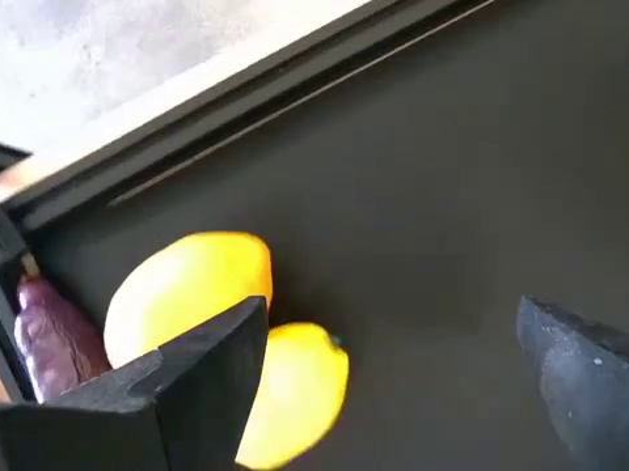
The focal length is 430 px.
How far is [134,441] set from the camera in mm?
56

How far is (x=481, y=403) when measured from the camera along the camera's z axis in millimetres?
201

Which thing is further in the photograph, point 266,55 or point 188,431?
point 266,55

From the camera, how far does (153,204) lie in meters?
0.23

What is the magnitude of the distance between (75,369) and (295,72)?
0.17m

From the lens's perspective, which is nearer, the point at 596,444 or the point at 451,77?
the point at 596,444

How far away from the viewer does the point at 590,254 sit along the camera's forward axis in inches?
7.68

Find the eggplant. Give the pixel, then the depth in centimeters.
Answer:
(54, 332), 20.5 centimeters

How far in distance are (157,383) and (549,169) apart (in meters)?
0.20

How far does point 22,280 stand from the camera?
0.22 m

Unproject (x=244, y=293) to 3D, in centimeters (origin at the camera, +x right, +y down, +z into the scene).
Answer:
(-2.7, 2.3, 17.2)

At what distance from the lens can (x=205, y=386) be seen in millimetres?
74

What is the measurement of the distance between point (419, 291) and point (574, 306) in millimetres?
76

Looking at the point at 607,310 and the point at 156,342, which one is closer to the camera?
the point at 156,342

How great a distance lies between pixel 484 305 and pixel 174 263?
14.3 centimetres

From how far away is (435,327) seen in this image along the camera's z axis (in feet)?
0.67

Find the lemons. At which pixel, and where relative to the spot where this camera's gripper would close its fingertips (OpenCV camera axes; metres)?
(189,295), offset (-0.067, 0.002, 0.056)

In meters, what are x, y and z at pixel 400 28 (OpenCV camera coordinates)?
(0.042, -0.100, 0.201)

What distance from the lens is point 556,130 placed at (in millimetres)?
200
